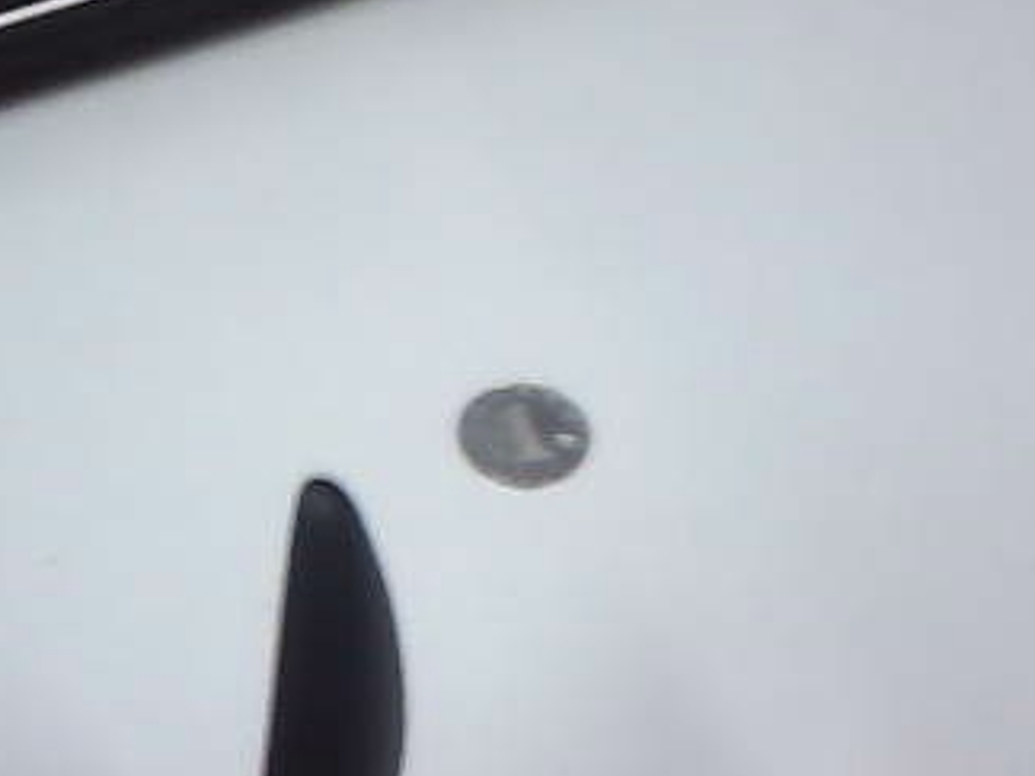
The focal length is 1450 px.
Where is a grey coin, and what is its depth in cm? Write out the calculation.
Pixel: (528, 432)
Edges: (483, 393), (566, 477)
Apparent span = √((566 - 483)² + (477 - 393)²) = 118 px
Physical span ≈ 1.8 cm
Depth = focal length × physical span / apparent span = 1450 × 1.8 / 118 = 22.1 cm
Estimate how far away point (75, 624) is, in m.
0.183
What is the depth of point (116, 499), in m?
0.197
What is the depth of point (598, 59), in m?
0.275
